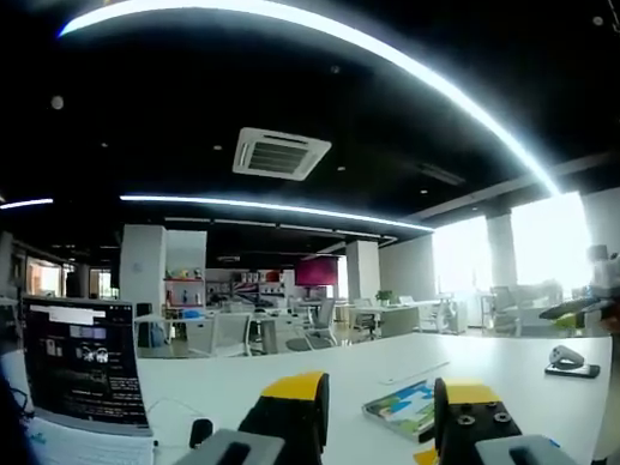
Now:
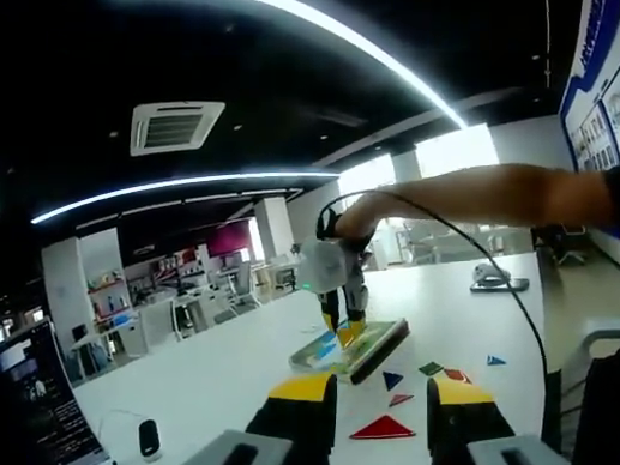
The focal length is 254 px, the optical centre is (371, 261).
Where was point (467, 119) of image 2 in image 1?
[560, 185]
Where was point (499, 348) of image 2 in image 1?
[558, 432]
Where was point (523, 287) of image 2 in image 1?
[593, 374]
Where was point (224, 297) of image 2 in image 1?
[301, 325]
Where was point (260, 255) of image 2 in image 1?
[344, 294]
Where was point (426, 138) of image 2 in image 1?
[521, 203]
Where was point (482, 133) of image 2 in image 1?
[575, 201]
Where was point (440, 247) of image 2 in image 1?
[523, 319]
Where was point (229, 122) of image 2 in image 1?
[333, 163]
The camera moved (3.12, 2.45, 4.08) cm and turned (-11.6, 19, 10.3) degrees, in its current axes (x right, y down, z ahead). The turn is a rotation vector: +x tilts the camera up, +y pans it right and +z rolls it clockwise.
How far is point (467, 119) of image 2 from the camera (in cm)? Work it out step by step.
In image 1: (560, 185)
Lens distortion: too large to triangulate
Estimated depth: about 344.9 cm
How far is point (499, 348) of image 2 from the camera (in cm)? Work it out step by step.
In image 1: (558, 432)
Lens distortion: too large to triangulate
Estimated depth: about 36.9 cm
